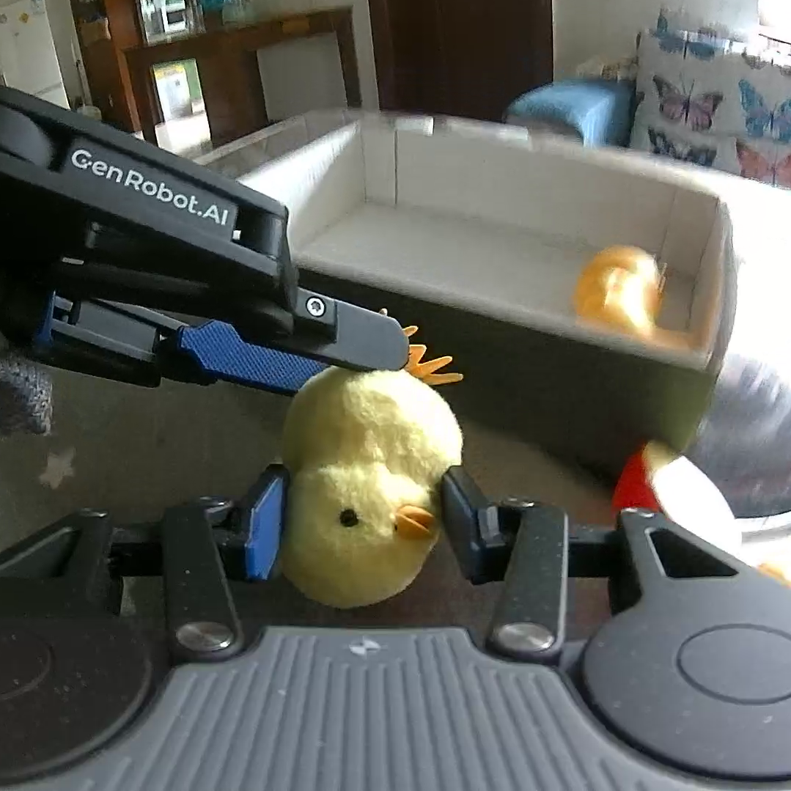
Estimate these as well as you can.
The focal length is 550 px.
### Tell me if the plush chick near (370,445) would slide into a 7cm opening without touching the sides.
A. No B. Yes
B

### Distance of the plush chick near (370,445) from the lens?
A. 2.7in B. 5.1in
B

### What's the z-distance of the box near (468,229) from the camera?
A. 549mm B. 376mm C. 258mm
B

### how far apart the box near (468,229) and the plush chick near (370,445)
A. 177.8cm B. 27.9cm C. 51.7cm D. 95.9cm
B

